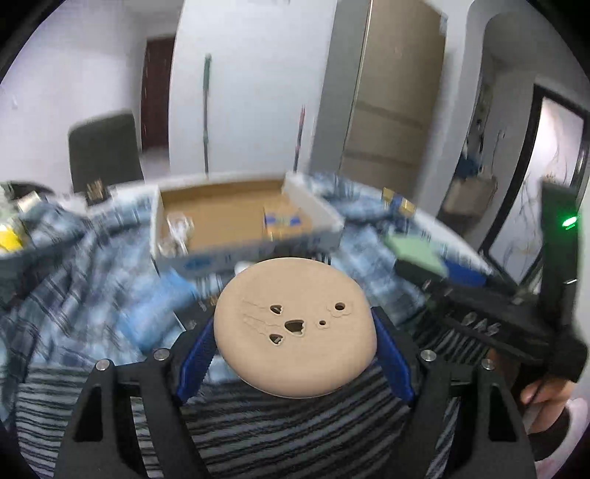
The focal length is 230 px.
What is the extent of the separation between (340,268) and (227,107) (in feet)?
4.324

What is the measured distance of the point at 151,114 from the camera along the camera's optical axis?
2777 millimetres

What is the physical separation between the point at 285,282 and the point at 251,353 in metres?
0.041

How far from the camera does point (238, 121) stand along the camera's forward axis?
3.988 feet

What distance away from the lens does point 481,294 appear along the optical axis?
9.6 cm

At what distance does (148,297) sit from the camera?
0.169m

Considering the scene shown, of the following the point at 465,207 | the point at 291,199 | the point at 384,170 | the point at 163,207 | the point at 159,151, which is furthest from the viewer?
the point at 159,151

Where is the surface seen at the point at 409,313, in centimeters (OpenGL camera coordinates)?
(13.6, -7.7, -23.9)

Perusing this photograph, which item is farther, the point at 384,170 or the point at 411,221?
the point at 384,170

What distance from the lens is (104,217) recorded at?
268 mm

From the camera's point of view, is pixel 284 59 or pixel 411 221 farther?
pixel 284 59

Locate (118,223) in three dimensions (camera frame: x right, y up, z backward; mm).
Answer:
(-269, 39, -267)

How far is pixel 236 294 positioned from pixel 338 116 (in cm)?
119.7

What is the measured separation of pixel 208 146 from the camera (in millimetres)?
1262

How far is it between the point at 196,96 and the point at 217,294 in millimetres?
1360

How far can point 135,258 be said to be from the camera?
0.239 m

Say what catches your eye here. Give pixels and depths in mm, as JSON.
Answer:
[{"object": "pouch", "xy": [413, 251], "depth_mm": 185}, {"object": "striped cloth", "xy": [295, 435], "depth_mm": 123}]

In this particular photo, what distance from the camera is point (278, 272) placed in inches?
4.58
